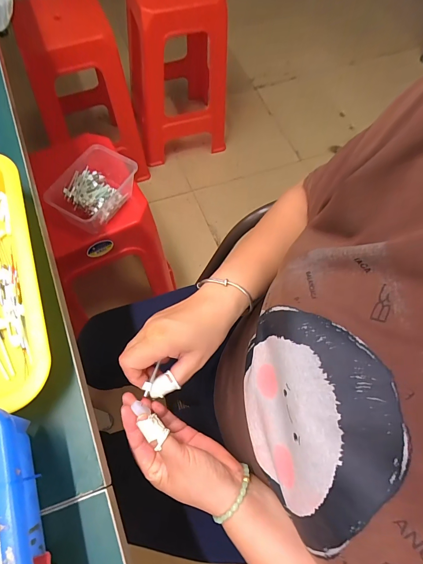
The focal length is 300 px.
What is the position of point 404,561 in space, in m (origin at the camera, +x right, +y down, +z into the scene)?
(0.106, 0.155, 0.147)

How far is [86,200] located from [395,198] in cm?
54.5

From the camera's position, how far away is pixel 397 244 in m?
0.210

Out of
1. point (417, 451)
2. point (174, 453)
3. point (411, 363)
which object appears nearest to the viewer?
point (417, 451)

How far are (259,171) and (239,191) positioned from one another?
0.125 m

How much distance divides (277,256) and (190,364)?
0.523ft

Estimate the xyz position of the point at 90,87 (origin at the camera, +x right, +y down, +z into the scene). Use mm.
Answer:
(-497, -742, 1323)

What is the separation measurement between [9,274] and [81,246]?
36.4cm

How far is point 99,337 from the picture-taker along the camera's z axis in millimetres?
529

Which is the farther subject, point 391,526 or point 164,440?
point 164,440

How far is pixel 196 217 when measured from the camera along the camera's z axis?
1.236m

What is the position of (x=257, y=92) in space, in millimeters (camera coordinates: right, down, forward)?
(179, -789, 1539)

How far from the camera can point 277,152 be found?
4.619 ft

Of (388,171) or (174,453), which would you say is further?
(174,453)

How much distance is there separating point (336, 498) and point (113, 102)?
129.7cm

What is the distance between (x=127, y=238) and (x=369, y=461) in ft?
1.925

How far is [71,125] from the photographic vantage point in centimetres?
140.8

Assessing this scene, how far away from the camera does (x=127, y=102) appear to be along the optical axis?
1.147m

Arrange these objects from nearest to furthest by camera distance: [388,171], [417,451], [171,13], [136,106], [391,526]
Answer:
[391,526] < [417,451] < [388,171] < [171,13] < [136,106]

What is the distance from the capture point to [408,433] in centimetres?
18.7

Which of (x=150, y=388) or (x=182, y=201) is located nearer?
(x=150, y=388)

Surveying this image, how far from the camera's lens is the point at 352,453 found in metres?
0.188

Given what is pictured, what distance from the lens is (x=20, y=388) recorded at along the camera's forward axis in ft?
0.674
